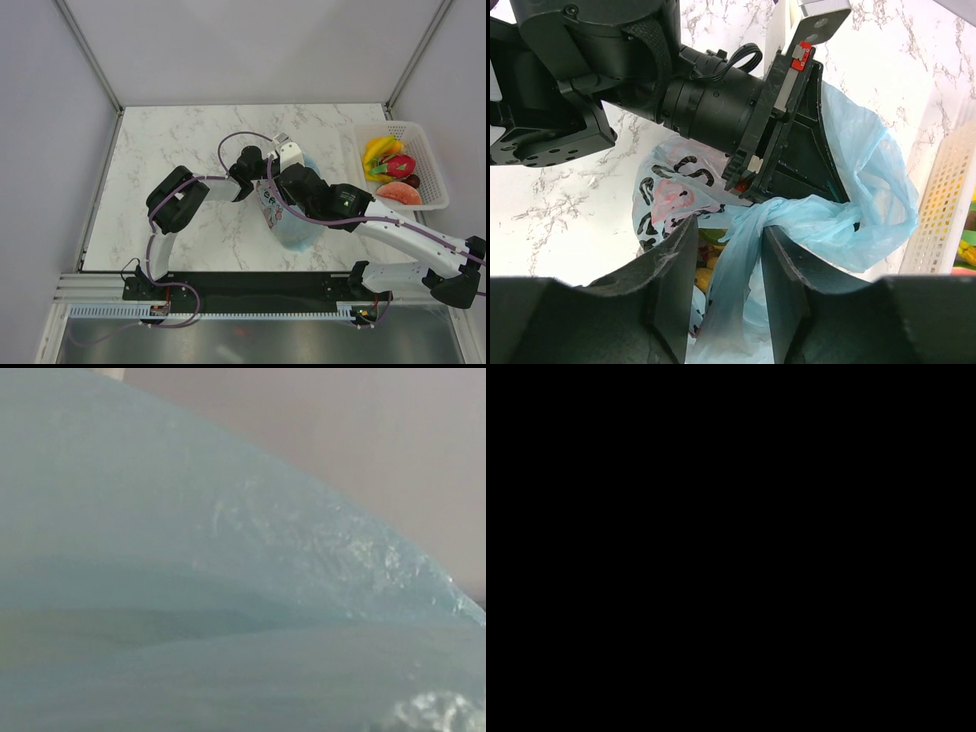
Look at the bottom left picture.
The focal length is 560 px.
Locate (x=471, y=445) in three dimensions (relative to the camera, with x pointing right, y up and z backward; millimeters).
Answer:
(251, 115, -604)

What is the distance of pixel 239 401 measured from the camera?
57.2cm

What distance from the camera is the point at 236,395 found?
1.865ft

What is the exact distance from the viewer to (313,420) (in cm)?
58.4

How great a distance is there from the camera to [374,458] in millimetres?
614

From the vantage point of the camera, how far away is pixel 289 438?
0.600 m

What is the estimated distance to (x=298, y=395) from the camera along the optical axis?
0.567m

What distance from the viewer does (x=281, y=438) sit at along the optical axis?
0.600 meters

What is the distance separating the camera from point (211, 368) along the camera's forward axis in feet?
1.804

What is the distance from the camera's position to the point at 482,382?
556 millimetres
